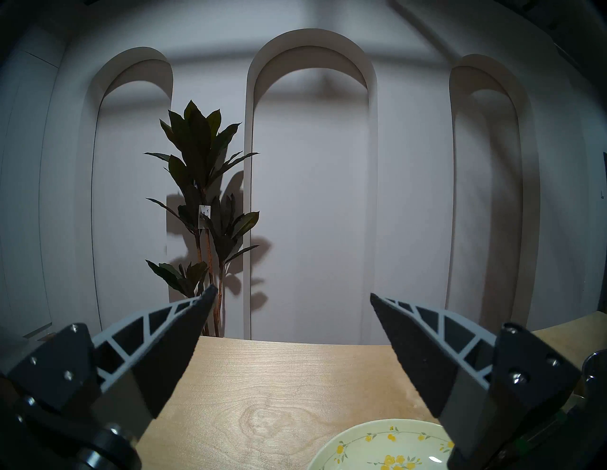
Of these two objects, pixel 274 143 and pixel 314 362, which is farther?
pixel 274 143

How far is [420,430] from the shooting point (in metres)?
0.192

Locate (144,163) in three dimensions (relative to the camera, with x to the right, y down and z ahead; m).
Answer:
(-1.080, -0.489, 1.503)

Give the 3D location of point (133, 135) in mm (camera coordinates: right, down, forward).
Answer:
(-1189, -702, 1489)

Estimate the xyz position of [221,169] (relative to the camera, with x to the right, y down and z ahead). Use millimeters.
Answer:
(-403, -336, 1182)

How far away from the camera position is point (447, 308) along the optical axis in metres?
1.588

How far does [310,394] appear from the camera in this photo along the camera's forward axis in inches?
11.58

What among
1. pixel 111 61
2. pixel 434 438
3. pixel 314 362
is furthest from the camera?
pixel 111 61

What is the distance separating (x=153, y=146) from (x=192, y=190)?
74.9 centimetres

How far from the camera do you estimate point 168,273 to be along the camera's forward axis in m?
1.143

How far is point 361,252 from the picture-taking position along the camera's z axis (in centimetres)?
155.2

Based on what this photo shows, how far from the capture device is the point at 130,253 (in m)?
1.561

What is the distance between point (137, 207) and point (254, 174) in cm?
87.5

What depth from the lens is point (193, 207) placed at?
3.738 ft

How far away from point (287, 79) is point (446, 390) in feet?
5.920

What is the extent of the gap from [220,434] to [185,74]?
1.748 m

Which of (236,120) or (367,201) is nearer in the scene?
(236,120)

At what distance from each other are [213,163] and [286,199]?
53.0 centimetres

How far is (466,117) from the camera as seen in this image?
4.868ft

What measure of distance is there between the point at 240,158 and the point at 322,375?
1083 millimetres

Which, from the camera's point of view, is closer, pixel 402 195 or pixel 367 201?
pixel 402 195

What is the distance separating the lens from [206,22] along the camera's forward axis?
126.4 cm

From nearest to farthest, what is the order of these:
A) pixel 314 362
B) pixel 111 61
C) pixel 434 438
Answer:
1. pixel 434 438
2. pixel 314 362
3. pixel 111 61
